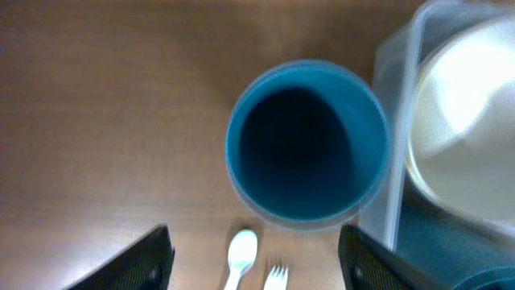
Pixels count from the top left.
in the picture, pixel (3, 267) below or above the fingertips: below
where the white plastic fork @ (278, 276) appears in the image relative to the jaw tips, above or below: below
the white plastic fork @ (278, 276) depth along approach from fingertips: 15.4 centimetres
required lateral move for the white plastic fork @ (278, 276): right
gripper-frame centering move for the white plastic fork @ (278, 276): right: 2.5 centimetres; down: 22.5 centimetres
